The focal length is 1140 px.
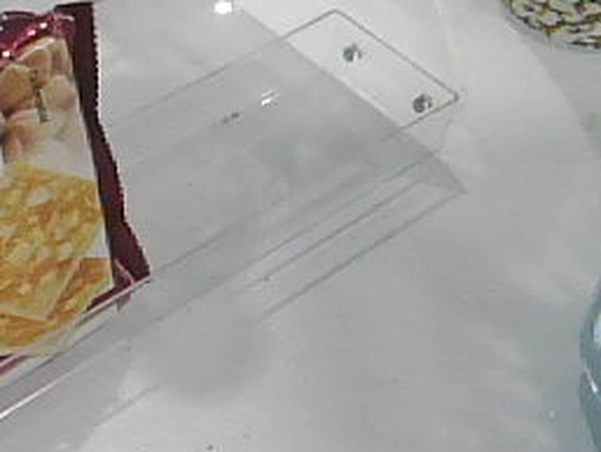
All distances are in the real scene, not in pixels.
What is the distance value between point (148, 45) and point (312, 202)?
127 mm

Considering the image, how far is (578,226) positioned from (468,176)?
0.052 m

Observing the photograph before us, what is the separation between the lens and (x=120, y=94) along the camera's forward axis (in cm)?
54.4

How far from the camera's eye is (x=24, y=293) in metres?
0.398

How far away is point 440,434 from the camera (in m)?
0.440

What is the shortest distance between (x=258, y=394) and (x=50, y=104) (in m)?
0.140

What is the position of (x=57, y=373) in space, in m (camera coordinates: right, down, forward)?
(-0.093, 0.056, 0.430)

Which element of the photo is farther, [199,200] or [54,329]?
[199,200]

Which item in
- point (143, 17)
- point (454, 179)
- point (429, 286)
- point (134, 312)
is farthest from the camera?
point (143, 17)

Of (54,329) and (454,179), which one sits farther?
(454,179)

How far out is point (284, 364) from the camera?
45.1 centimetres

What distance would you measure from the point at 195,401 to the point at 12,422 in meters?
0.070

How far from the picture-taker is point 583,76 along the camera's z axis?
23.55 inches

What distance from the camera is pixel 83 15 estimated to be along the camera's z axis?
0.385 meters

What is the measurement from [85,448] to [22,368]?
1.63 inches

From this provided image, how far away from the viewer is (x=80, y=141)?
39.2 cm

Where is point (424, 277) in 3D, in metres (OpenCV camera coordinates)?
(0.051, 0.022, 0.494)

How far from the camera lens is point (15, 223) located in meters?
0.383

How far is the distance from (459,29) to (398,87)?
0.197ft

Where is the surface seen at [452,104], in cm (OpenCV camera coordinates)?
(7.1, -5.8, 57.2)

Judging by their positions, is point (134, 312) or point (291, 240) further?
point (291, 240)

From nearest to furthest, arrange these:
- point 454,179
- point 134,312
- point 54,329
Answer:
point 54,329 → point 134,312 → point 454,179

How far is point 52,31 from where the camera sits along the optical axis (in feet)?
1.219
